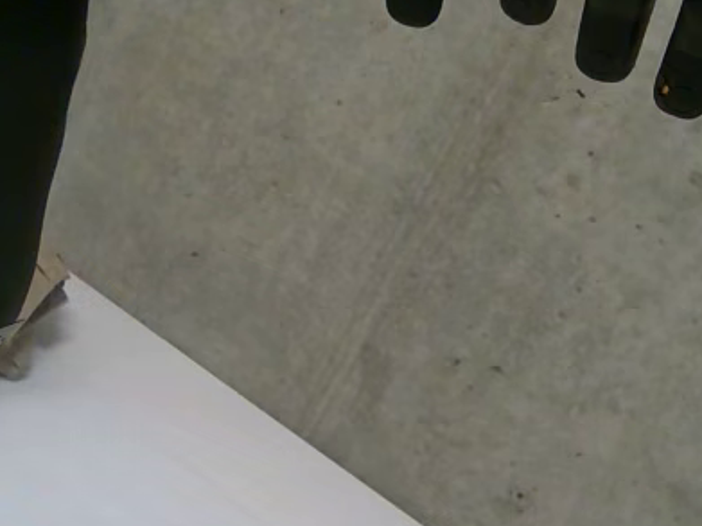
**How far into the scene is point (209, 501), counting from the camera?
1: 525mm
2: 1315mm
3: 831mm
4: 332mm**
1

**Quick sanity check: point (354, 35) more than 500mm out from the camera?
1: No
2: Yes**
2

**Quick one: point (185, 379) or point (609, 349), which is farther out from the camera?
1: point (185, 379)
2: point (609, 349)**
1

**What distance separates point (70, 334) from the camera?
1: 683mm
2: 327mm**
1

